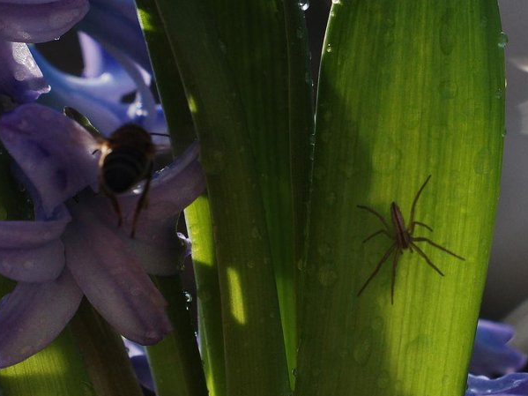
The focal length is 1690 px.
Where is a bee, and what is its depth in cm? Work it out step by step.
Pixel: (122, 162)
Endpoints: (72, 108), (135, 235)
Size in the image = √((135 - 72)² + (235 - 108)²) = 142 px
Real size ≈ 1.5 cm
Depth = focal length · real size / size in the image = 1690 · 1.5 / 142 = 17.9 cm
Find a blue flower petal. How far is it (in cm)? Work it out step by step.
Pixel: (113, 275)
Endpoints: (71, 203), (154, 343)
Size in the image = √((154 - 71)² + (343 - 203)²) = 163 px
Real size ≈ 1.8 cm
Depth = focal length · real size / size in the image = 1690 · 1.8 / 163 = 18.7 cm
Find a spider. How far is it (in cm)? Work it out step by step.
Pixel: (402, 239)
Endpoints: (390, 303), (428, 175)
Size in the image = √((428 - 390)² + (303 - 175)²) = 134 px
Real size ≈ 1.5 cm
Depth = focal length · real size / size in the image = 1690 · 1.5 / 134 = 18.9 cm
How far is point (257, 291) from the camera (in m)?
0.19
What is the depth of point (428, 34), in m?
0.19
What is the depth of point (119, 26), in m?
0.21
